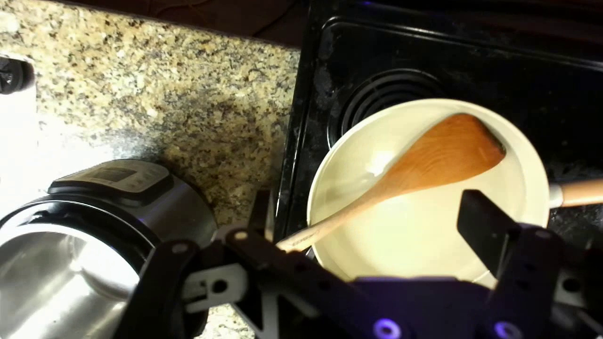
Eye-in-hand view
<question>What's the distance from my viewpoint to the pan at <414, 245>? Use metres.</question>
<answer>Roughly 0.48 m.</answer>
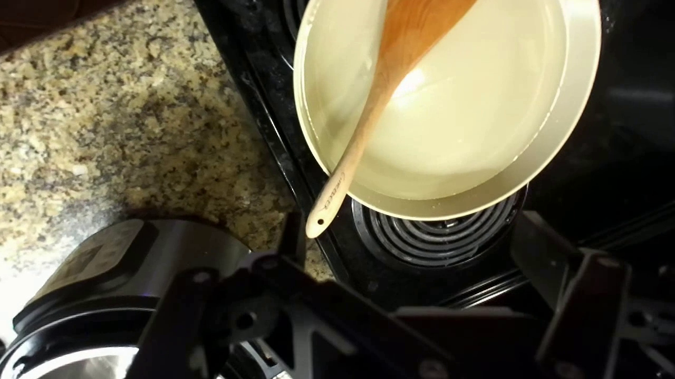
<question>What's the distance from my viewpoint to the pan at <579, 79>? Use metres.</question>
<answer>Roughly 0.38 m.</answer>
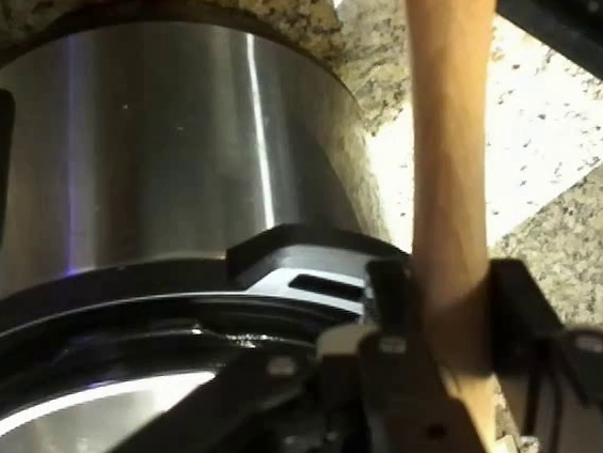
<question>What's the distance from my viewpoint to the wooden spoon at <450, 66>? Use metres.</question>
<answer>Roughly 0.15 m.</answer>
